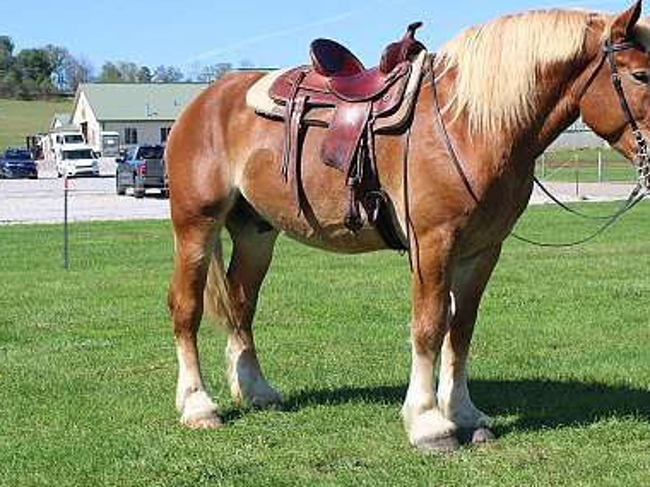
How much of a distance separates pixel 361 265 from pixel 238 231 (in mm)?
7904

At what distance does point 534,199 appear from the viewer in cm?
3415

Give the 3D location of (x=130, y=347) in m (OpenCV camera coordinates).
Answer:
(-1.61, 0.87, 10.01)

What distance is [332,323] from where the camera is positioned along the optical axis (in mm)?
11043

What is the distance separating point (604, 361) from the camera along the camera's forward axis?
29.6 feet

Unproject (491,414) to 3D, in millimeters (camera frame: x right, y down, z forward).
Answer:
(1048, 1075, 7511)

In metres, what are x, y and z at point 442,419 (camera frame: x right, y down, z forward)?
(0.65, 0.97, 6.61)

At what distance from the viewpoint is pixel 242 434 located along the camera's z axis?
7.05m

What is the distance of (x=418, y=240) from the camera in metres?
6.59

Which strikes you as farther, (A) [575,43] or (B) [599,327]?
(B) [599,327]

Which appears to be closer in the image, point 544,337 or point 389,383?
point 389,383

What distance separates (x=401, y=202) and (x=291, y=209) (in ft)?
2.71

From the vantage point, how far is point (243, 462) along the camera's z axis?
21.0 ft

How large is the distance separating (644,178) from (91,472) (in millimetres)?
3256

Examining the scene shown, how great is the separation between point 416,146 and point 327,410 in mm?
1919

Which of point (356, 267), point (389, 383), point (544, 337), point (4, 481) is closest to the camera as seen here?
point (4, 481)

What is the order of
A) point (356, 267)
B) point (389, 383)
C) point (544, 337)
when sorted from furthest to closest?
point (356, 267) → point (544, 337) → point (389, 383)

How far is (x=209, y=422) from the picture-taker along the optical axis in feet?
23.9

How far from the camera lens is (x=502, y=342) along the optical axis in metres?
9.94

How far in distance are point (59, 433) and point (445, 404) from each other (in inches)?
89.2

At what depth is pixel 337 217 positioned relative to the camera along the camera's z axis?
7.05 metres

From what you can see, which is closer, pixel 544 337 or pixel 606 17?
pixel 606 17

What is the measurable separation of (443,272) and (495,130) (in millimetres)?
819
